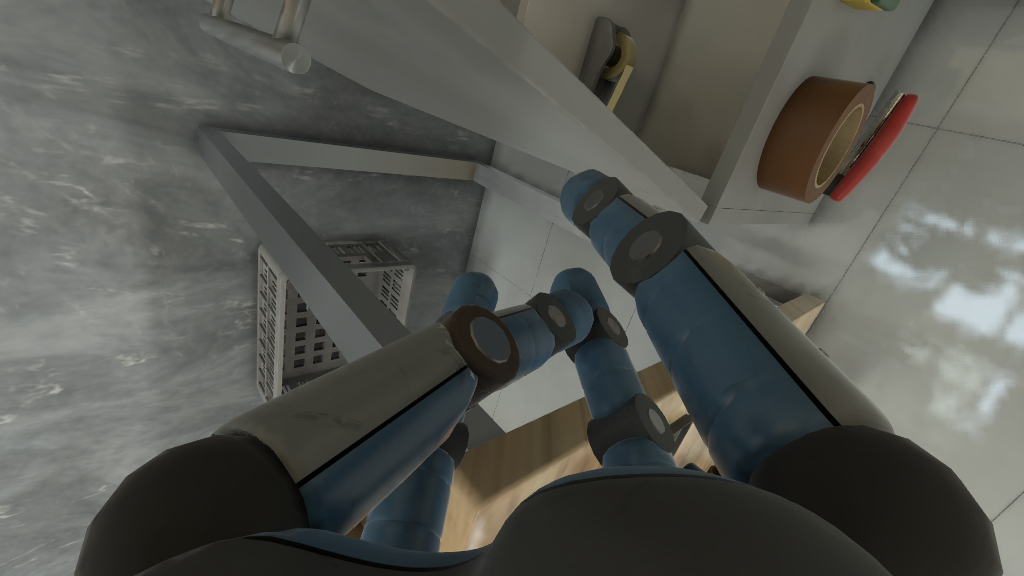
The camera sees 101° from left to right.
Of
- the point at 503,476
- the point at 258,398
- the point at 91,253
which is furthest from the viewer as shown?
the point at 258,398

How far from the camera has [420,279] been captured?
4.155 ft

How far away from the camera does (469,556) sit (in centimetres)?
5.2

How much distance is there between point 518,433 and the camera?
0.236m

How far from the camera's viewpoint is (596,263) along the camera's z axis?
1.006 metres

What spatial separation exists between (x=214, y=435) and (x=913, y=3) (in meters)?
0.787

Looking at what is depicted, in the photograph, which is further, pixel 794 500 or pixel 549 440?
pixel 549 440

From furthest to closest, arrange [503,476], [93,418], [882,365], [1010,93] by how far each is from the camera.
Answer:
[93,418] → [882,365] → [1010,93] → [503,476]

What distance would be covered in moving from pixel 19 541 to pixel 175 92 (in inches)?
39.03

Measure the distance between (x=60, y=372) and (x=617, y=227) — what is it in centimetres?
112.5

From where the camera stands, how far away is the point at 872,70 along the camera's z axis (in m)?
0.533

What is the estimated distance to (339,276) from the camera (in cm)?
39.6

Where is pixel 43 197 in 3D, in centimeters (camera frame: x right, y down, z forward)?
(-74.6, -14.4, 67.5)

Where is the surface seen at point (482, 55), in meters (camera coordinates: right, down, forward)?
(-0.013, -0.104, 0.190)

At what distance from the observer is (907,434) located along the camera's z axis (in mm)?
635

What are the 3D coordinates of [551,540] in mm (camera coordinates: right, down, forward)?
(3, 19, 31)

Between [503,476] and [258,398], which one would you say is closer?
[503,476]

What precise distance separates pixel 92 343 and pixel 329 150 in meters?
0.580

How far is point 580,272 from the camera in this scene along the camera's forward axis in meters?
0.186

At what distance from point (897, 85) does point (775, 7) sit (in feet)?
0.716

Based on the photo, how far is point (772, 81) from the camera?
14.51 inches

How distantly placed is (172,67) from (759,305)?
3.109 ft
